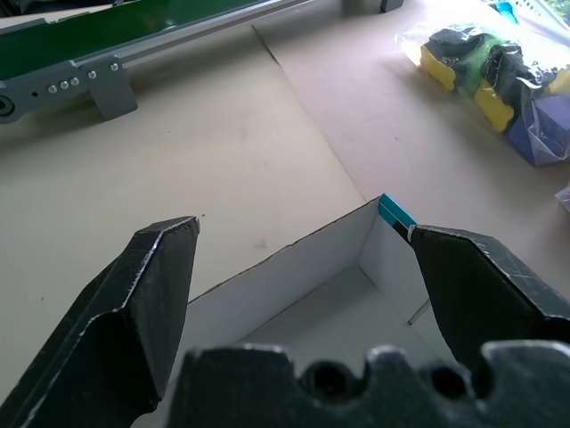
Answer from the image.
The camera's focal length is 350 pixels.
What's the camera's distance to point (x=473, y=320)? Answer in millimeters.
Approx. 73 millimeters
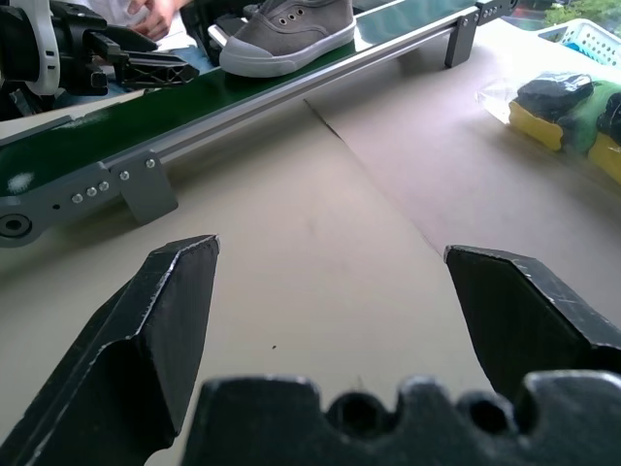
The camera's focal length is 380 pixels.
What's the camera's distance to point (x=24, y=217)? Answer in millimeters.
Approx. 258 millimeters
